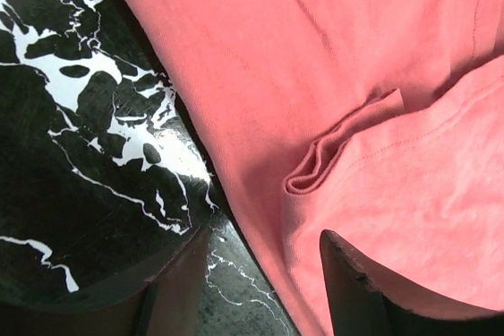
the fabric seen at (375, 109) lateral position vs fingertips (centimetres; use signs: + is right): 5.7
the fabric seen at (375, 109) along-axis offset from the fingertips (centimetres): 6.9
